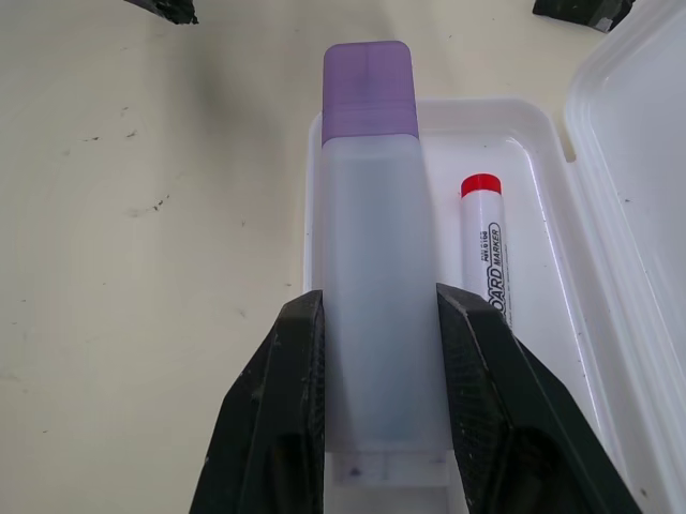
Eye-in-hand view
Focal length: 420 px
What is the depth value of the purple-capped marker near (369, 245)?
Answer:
0.095m
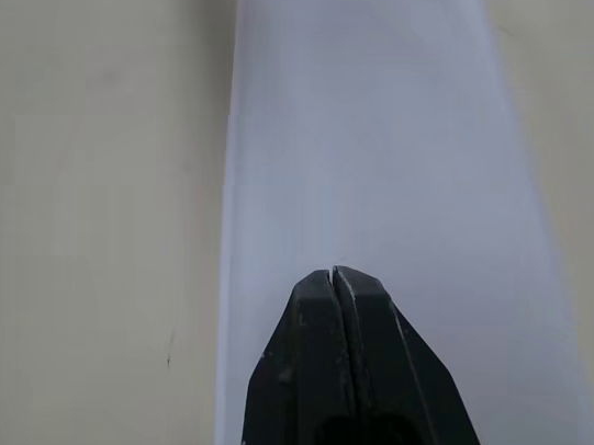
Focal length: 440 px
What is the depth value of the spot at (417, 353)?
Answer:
0.068m
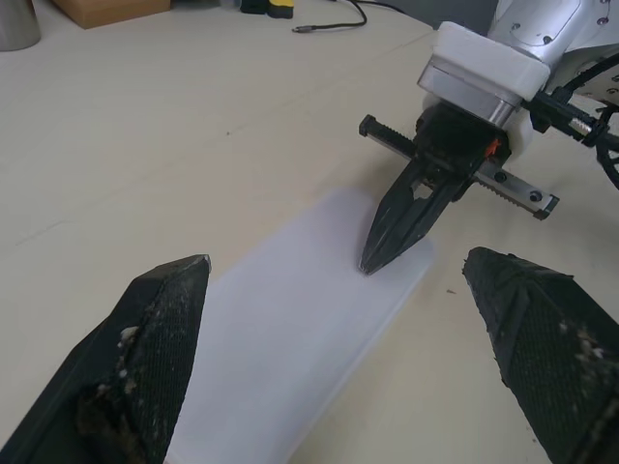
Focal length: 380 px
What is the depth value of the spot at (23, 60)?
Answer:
0.367m
